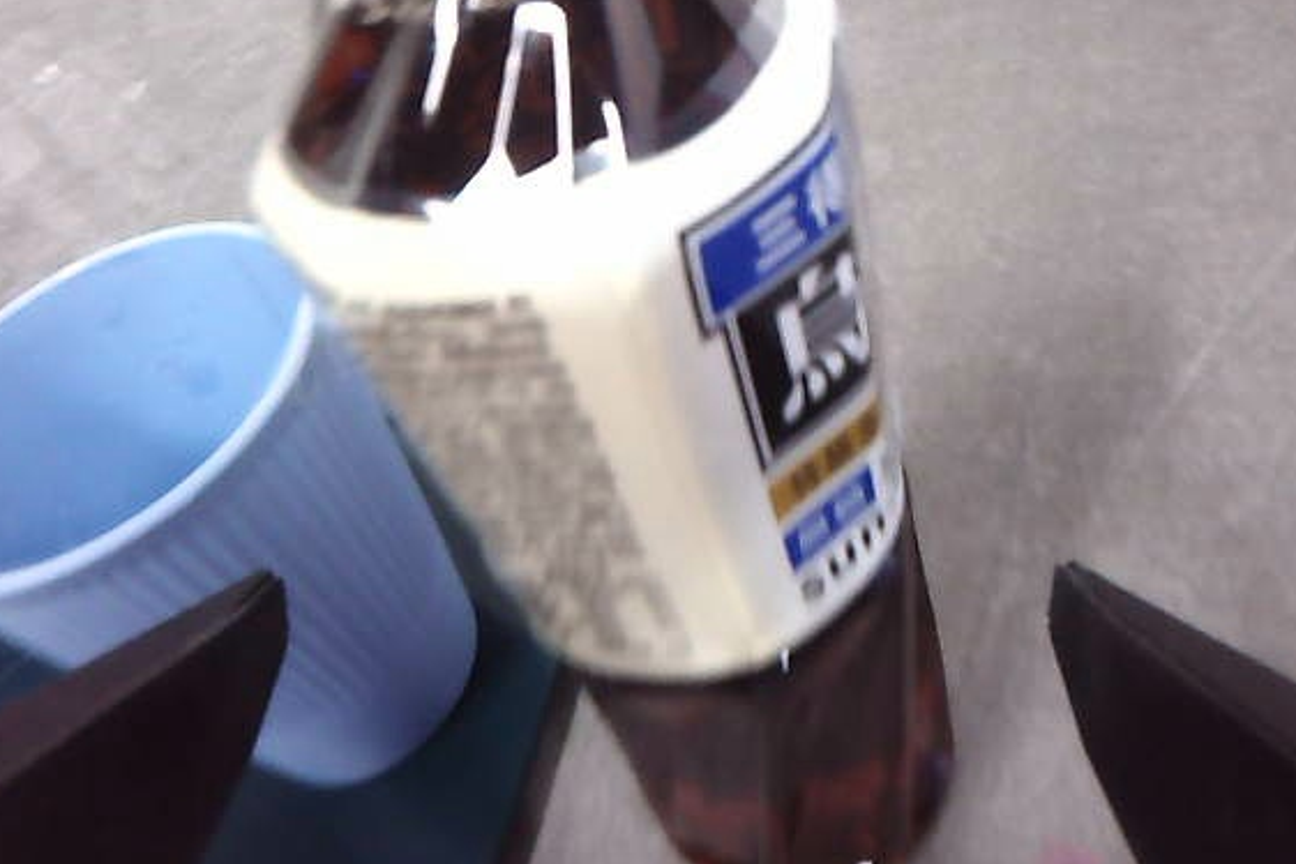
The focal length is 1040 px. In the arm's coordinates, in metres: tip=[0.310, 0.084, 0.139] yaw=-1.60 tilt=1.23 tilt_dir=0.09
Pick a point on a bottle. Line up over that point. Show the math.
Bottle: pixel (626, 381)
Spot straight below the gripper: (674, 601)
Error right in the image ≈ 0.007 m (as if seen from straight overhead; perspective puts the point's pixel left of the landing spot)
Error up in the image ≈ -0.004 m
Image right, in the arm's axes = (cos(yaw), sin(yaw)) = (cos(-1.60), sin(-1.60)) = (-0.029, -1.000)
Image up, in the arm's axes = (-sin(yaw), cos(yaw)) = (1.000, -0.029)
Move = error right × image right + error up × image up = 0.007 × (-0.029, -1.000) + (-0.004) × (1.000, -0.029) = (-0.004, -0.007) m
New position = tip + move = (0.310, 0.084) + (-0.004, -0.007) = (0.306, 0.077) m
Length of the move = √((-0.004)² + (-0.007)²) = 0.008 m
Lined up to begin with (within 0.02 m)? 0.008 < 0.02, so yes
